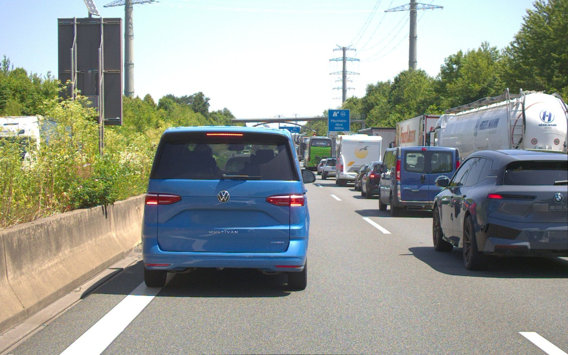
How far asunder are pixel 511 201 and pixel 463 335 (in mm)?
4571

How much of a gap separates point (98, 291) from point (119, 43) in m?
8.81

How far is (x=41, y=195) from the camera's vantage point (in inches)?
535

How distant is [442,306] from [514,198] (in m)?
3.06

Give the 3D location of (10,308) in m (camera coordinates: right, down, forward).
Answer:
(-2.46, 1.21, 9.19)

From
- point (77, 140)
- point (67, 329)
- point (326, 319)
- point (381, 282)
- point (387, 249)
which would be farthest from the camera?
point (387, 249)

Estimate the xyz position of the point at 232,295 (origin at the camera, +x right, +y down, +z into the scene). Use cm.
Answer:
(-55, 134, 1124)

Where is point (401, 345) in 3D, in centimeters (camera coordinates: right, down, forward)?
(100, 142, 847)

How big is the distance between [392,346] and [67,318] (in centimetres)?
351

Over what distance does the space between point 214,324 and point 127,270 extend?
16.7 ft

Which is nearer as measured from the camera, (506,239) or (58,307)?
(58,307)

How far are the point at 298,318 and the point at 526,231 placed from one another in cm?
438

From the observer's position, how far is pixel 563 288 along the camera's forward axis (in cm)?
1232

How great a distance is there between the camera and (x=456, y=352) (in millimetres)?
8158

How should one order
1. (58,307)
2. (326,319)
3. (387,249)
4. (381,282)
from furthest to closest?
(387,249) > (381,282) > (58,307) > (326,319)

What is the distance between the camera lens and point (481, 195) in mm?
13993

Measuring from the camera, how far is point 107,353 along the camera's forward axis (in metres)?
7.99

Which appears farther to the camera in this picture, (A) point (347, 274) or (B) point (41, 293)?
(A) point (347, 274)

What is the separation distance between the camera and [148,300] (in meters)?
10.8

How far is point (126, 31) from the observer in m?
19.8

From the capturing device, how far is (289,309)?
10.4m

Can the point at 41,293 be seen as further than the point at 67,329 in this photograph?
Yes

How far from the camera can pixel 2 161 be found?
989 cm
